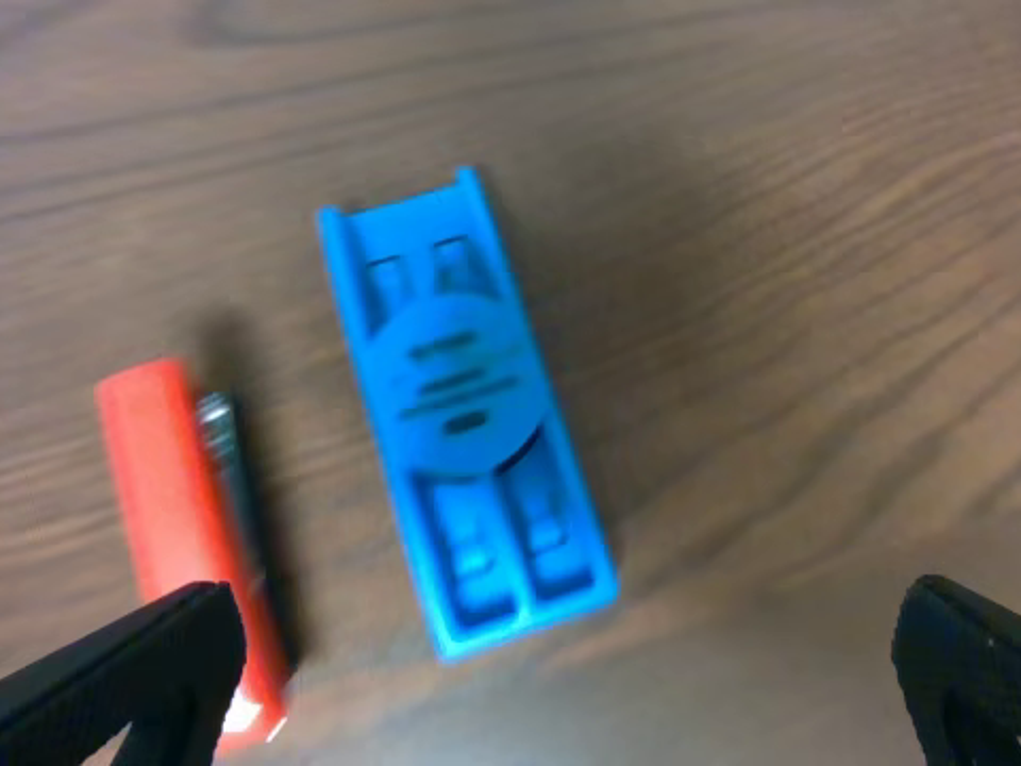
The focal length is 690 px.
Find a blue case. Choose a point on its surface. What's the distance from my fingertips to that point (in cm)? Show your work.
Where the fingertips would meet: pixel (562, 633), depth ≈ 9.5 cm
Blue case: pixel (511, 564), depth ≈ 19.1 cm
Ahead = object depth - fingertip depth = 19.1 - 9.5 = 9.6 cm
Right of the fingertips ≈ -1.4 cm
Down from the fingertips ≈ 1.6 cm
Straight-line distance = √(ahead² + right² + down²) = √(9.6² + (-1.4)² + 1.6²) = 9.8 cm
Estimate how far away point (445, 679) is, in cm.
20.3
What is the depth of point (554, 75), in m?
0.258
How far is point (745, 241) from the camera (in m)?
0.242
